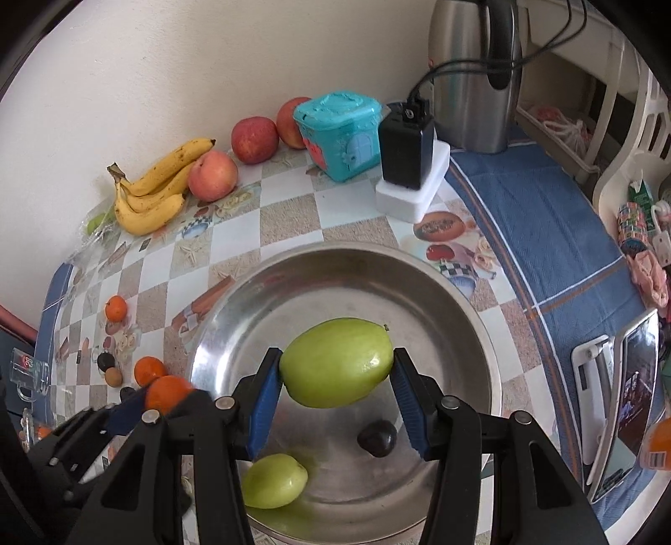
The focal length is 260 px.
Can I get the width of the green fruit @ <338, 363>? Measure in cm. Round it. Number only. 5
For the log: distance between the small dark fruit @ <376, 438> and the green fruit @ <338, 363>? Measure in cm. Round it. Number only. 9
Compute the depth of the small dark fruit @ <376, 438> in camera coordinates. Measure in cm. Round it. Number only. 15
